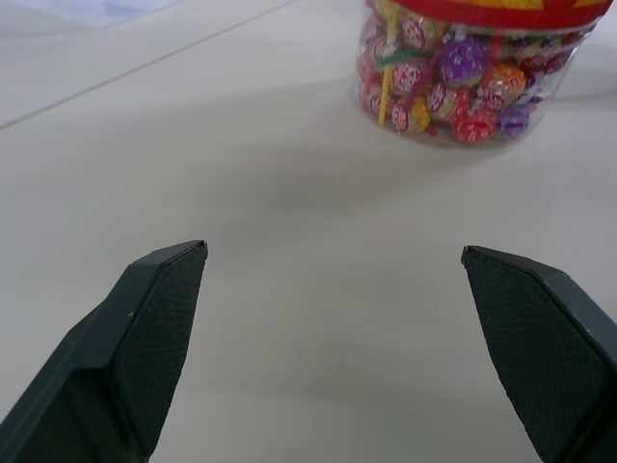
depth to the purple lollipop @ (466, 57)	20.4 cm.
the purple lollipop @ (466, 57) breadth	2.4 cm.
